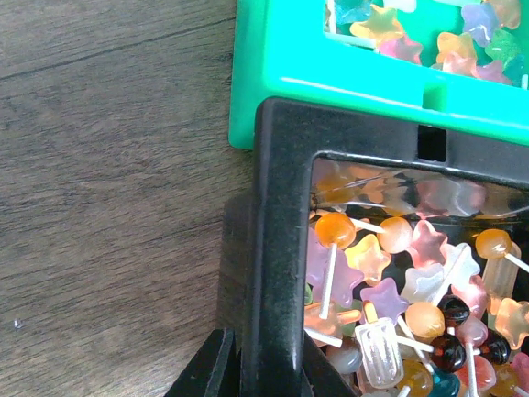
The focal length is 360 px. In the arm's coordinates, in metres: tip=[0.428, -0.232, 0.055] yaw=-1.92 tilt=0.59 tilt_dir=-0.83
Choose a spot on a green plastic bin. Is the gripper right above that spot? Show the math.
Green plastic bin: at (286, 59)
Going straight down, the gripper lands at: (226, 319)
Error right in the picture ≈ -0.001 m
Error up in the picture ≈ 0.065 m
Picture right, in the arm's axes = (cos(yaw), sin(yaw)) = (cos(-1.92), sin(-1.92)) = (-0.342, -0.940)
Picture up, in the arm's axes = (-sin(yaw), cos(yaw)) = (0.940, -0.342)
Move = error right × picture right + error up × picture up = -0.001 × (-0.342, -0.940) + 0.065 × (0.940, -0.342) = (0.061, -0.021) m
New position = tip + move = (0.428, -0.232) + (0.061, -0.021) = (0.489, -0.253) m
Length of the move = √(0.061² + (-0.021)²) = 0.065 m
Lined up (within 0.02 m)? 0.065 ≥ 0.02, so no
